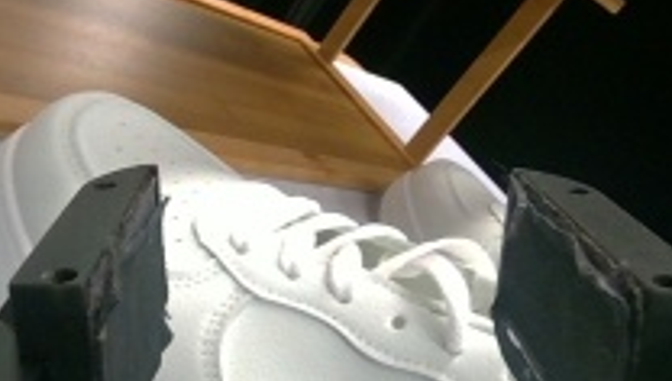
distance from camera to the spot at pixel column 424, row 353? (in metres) 0.186 metres
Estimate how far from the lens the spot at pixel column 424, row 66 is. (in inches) 63.6 inches
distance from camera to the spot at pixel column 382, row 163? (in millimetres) 540 millimetres
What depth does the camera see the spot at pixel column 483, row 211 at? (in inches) 17.0 inches
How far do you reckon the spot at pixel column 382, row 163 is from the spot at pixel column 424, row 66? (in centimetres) 111.7 centimetres
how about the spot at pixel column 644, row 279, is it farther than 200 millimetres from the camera no
